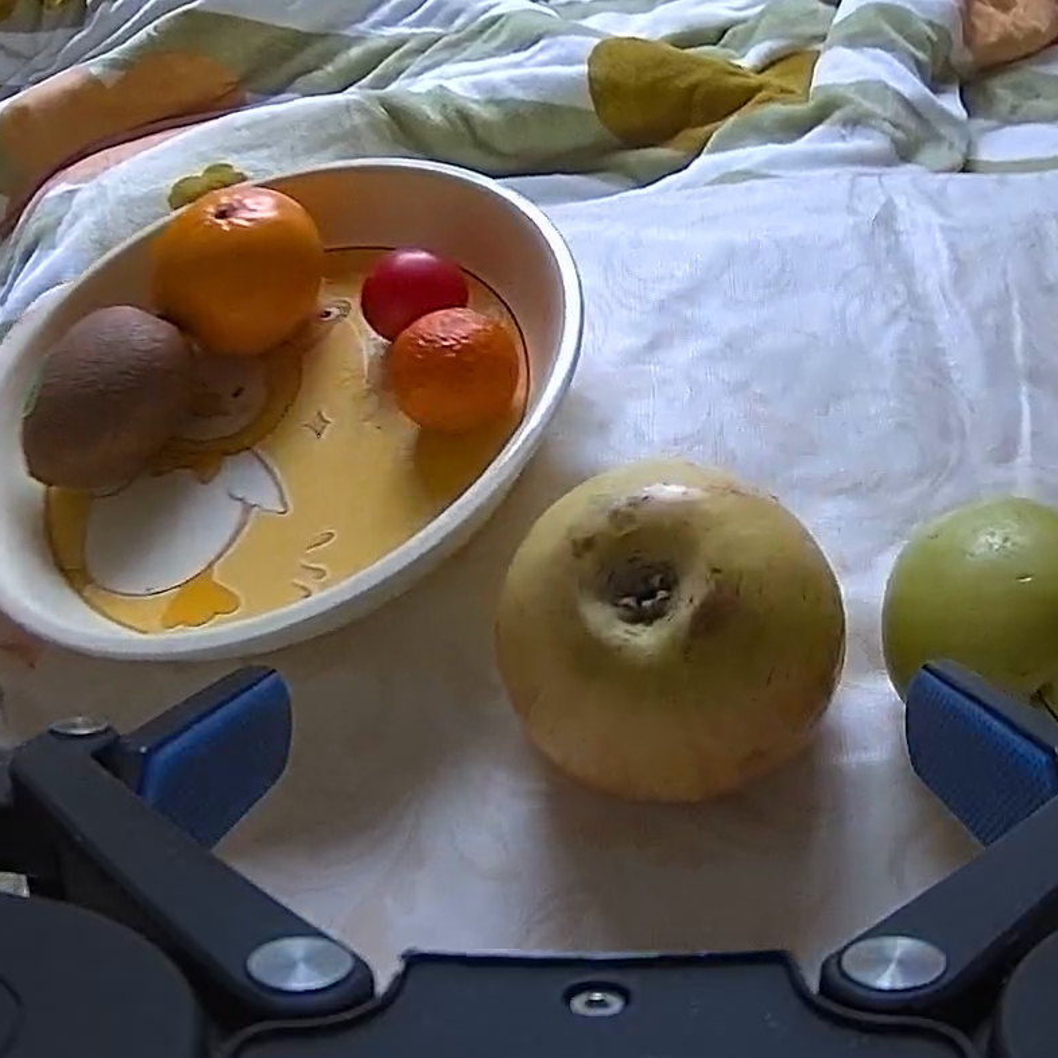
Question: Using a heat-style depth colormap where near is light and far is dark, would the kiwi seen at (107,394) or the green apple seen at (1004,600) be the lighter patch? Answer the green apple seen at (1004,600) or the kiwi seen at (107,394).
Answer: the green apple

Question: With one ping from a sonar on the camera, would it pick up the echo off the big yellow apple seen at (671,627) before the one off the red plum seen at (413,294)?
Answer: yes

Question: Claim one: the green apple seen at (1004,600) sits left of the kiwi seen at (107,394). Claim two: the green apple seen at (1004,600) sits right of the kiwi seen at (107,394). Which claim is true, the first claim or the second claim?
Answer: the second claim

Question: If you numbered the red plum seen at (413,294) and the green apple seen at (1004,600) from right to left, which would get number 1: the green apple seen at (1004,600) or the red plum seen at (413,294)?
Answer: the green apple

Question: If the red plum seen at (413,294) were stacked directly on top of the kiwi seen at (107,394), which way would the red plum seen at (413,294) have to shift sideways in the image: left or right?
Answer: left

